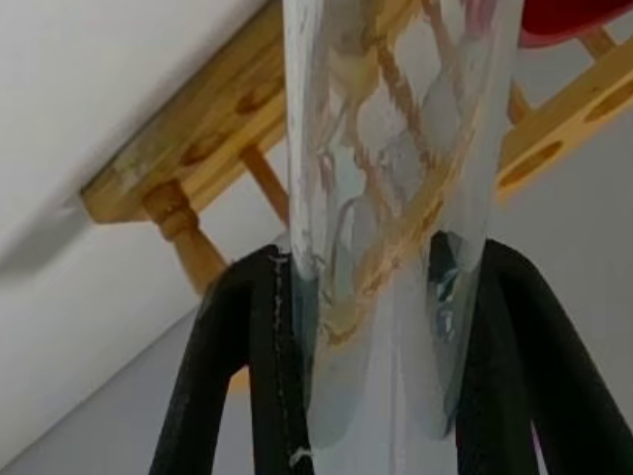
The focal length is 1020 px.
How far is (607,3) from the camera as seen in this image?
189 millimetres

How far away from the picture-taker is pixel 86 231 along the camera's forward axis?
1.294 ft

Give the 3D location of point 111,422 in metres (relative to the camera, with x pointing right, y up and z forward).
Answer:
(-0.133, -0.120, 0.644)

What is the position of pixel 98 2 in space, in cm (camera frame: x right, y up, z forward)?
(-5.5, 5.9, 26.1)

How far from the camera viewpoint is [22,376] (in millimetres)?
522

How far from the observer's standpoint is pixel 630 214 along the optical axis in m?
0.484

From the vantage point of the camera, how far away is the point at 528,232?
507 millimetres

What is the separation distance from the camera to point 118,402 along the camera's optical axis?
64.1cm

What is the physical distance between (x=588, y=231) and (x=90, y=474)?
1.180 ft

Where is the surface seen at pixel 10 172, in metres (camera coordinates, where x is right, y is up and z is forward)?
(-0.094, 0.020, 0.312)

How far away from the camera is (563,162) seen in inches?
19.55

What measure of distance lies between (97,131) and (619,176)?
0.877 ft

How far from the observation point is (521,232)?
50.9cm

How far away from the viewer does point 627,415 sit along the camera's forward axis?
0.488 metres
